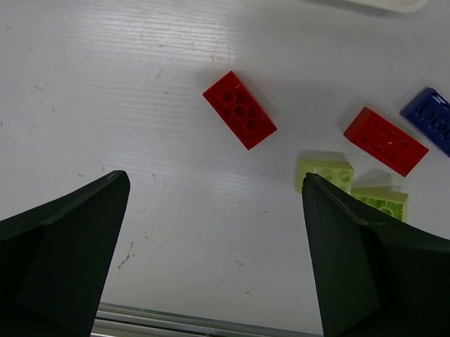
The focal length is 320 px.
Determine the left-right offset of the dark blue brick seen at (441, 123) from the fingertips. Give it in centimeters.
It comes to 19.4cm right.
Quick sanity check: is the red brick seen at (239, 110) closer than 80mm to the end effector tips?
no
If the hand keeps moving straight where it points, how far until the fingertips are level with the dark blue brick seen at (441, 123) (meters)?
About 0.109m, forward only.
